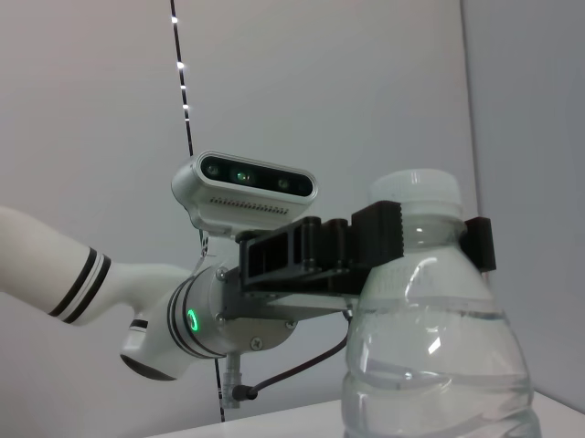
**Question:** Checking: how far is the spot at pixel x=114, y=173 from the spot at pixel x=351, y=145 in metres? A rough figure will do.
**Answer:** 0.32 m

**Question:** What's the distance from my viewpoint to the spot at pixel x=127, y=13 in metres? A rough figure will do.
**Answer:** 0.71 m

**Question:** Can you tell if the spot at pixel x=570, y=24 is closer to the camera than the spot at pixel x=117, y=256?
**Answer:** Yep

